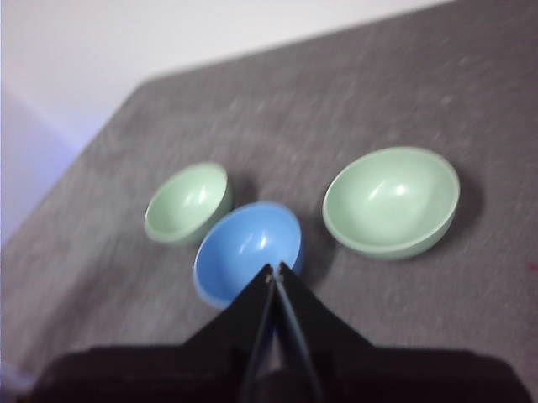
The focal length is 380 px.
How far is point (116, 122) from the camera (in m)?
0.964
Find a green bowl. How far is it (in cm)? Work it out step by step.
Pixel: (389, 206)
Endpoints: (338, 173), (447, 228)
Size in the image = √((447 - 338)² + (228 - 173)²) = 122 px
True size ≈ 12.8 cm
Distance from the camera = focal length · true size / size in the image = 380 · 12.8 / 122 = 39.9 cm
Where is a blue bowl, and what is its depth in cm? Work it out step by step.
Pixel: (258, 234)
Endpoints: (193, 275), (299, 227)
Size in the image = √((299 - 193)² + (275 - 227)²) = 116 px
True size ≈ 14.0 cm
Distance from the camera = focal length · true size / size in the image = 380 · 14.0 / 116 = 45.9 cm
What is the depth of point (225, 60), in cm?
91.4
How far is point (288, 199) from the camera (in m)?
0.530
